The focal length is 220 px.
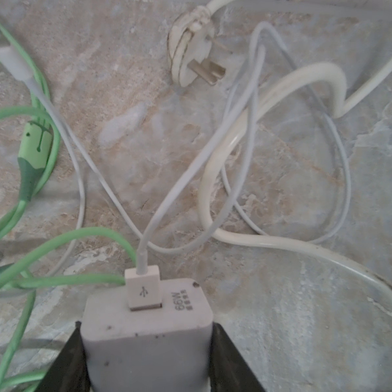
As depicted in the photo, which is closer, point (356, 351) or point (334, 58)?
point (356, 351)

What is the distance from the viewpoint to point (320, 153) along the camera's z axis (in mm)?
169

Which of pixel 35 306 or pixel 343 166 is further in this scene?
pixel 343 166

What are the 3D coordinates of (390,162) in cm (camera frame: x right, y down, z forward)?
(12.7, -2.1, 18.2)

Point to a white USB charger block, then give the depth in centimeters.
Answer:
(147,332), 7.1 centimeters

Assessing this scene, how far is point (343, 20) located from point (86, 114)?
19.4cm

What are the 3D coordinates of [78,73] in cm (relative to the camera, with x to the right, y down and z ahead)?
(-7.5, -7.3, 13.3)

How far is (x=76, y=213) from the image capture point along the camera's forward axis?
0.118m

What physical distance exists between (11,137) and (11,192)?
3.1 centimetres

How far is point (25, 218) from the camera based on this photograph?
11.0 centimetres

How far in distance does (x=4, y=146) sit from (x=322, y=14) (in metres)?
0.234

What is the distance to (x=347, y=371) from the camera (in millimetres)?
148

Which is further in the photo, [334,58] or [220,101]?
[334,58]

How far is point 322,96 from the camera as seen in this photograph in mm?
176

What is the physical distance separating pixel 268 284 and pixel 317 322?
3.7 cm

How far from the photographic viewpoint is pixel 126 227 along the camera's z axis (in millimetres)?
125

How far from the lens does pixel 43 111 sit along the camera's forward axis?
119 mm

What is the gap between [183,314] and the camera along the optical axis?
0.261 ft
